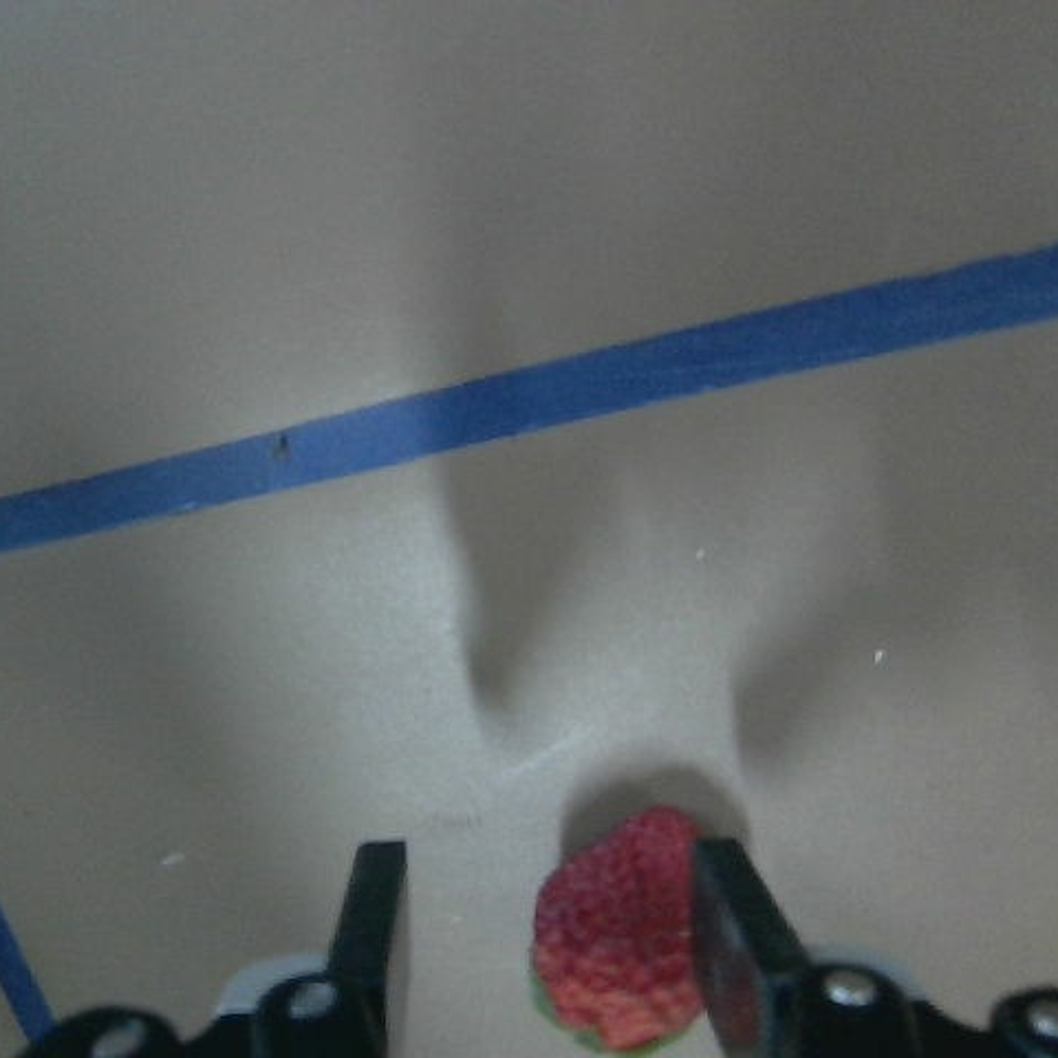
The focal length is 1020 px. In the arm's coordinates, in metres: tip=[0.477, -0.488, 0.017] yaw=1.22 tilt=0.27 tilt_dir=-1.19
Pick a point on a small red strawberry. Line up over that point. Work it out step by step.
Small red strawberry: at (611, 957)
Spot straight below the gripper: (564, 825)
Gap right in the picture ≈ 0.009 m
Gap up in the picture ≈ -0.008 m
Picture right, in the arm's axes = (cos(yaw), sin(yaw)) = (cos(1.22), sin(1.22)) = (0.344, 0.939)
Picture up, in the arm's axes = (-sin(yaw), cos(yaw)) = (-0.939, 0.344)
Move = gap right · picture right + gap up · picture up = 0.009 · (0.344, 0.939) + (-0.008) · (-0.939, 0.344) = (0.011, 0.006) m
Goal = tip + move = (0.477, -0.488) + (0.011, 0.006) = (0.488, -0.482) m
Length of the move = √(0.011² + 0.006²) = 0.013 m
Already lined up (within 0.02 m)? 0.013 < 0.02, so yes
